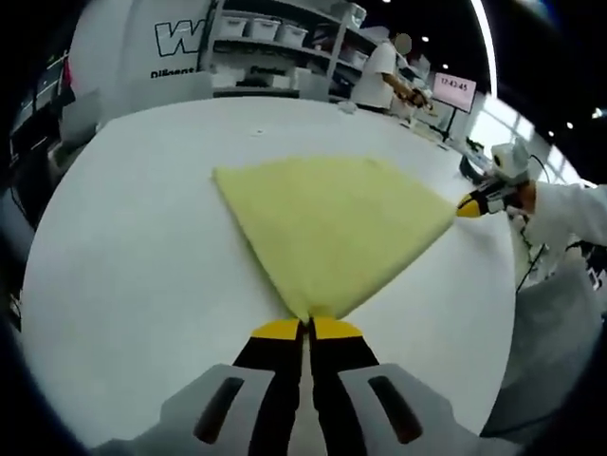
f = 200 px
[request] the depth at the flat pale-yellow cloth garment at (332, 228), in cm?
[reply] Looks like 19.2 cm.
[request] For the log: distance between the flat pale-yellow cloth garment at (332, 228) and the surface at (274, 114), in cm?
[reply] I get 52.9 cm.
[request] is the surface at (420, 211) behind the surface at (274, 114) depth-wise
Write 1 for yes and 0 for no.
[reply] 0
[request] Given the surface at (385, 64) and the surface at (335, 201), return the one closer to the camera.
[reply] Looks like the surface at (335, 201).
[request] Need the camera-distance difference: the surface at (189, 170) minus the surface at (406, 266). Report lengths in cm.
[reply] That's about 5.3 cm.
[request] camera to the surface at (214, 85) distance pls
Report lengths in cm.
[reply] About 139.9 cm from the camera.
